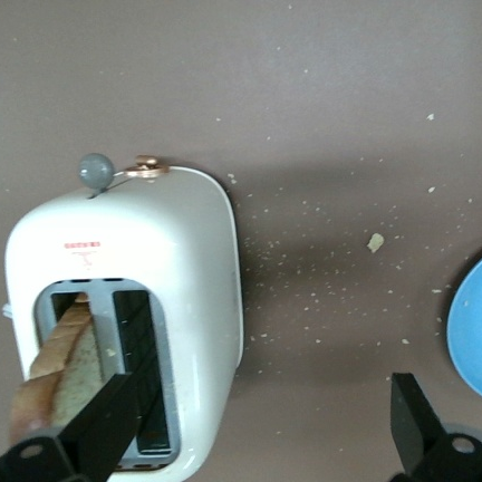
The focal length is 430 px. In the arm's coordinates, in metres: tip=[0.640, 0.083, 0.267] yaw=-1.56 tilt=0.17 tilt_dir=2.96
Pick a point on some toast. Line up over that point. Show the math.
Toast: pixel (57, 377)
Where the gripper would land: (290, 211)
Error right in the picture ≈ -0.125 m
Error up in the picture ≈ -0.044 m
Picture right, in the arm's axes = (cos(yaw), sin(yaw)) = (cos(-1.56), sin(-1.56)) = (0.011, -1.000)
Picture up, in the arm's axes = (-sin(yaw), cos(yaw)) = (1.000, 0.011)
Move = error right · picture right + error up · picture up = -0.125 · (0.011, -1.000) + (-0.044) · (1.000, 0.011) = (-0.045, 0.125) m
New position = tip + move = (0.640, 0.083) + (-0.045, 0.125) = (0.595, 0.208) m
Length of the move = √((-0.045)² + 0.125²) = 0.133 m
Lined up before moving (within 0.02 m)? 0.133 ≥ 0.02, so no
